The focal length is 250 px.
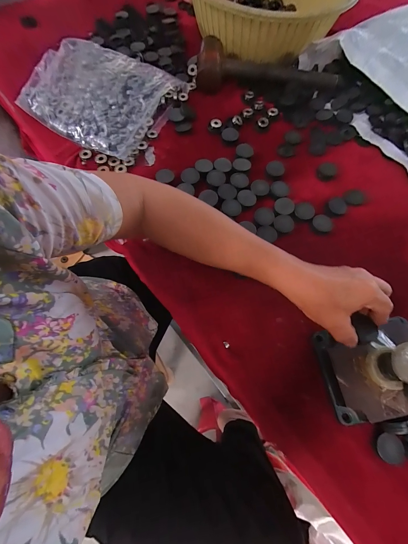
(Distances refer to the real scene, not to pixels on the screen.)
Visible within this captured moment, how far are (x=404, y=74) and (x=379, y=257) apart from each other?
0.32 meters

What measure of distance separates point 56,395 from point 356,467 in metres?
0.35

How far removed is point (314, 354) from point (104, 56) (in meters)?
0.70

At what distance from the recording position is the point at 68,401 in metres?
0.24

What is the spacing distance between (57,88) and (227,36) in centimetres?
35.4

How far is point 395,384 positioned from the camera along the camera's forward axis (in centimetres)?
30.1

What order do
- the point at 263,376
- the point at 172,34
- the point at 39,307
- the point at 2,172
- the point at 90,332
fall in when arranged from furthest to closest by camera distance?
the point at 172,34 > the point at 263,376 > the point at 90,332 > the point at 39,307 > the point at 2,172

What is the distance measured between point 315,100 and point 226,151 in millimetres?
238

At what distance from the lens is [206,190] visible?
1.394 feet

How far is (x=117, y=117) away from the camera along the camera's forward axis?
1.503ft

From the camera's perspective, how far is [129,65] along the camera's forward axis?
49.9 cm

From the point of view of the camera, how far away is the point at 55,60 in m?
0.49

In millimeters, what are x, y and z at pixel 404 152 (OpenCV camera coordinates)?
(374, -222, 464)

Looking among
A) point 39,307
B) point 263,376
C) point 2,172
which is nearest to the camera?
point 2,172

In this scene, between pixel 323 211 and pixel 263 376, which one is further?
pixel 323 211

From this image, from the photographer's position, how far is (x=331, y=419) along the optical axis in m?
0.32

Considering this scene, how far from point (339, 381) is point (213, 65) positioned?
0.59 meters

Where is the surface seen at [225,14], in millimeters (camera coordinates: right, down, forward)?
(40, -469, 454)

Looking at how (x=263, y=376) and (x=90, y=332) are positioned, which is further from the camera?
(x=263, y=376)

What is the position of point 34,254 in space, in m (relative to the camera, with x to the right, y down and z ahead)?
(-0.145, -0.015, 0.213)

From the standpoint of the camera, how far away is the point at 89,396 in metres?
0.26

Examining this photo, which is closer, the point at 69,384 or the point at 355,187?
the point at 69,384

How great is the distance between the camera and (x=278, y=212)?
1.359ft
